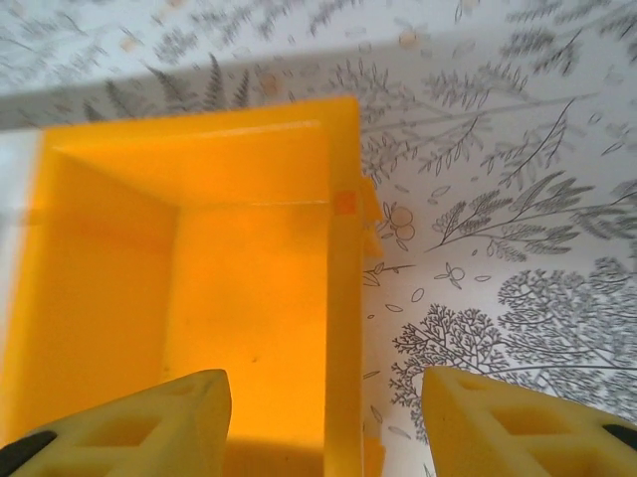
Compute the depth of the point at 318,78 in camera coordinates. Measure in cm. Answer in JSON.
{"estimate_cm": 21.3}
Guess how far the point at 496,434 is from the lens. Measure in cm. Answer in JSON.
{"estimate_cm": 6.1}
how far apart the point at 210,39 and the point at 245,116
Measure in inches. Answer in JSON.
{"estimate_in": 5.7}
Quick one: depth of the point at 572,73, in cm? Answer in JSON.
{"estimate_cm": 18.2}
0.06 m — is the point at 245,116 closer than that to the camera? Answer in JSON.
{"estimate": false}
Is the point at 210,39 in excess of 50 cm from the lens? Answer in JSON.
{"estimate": false}
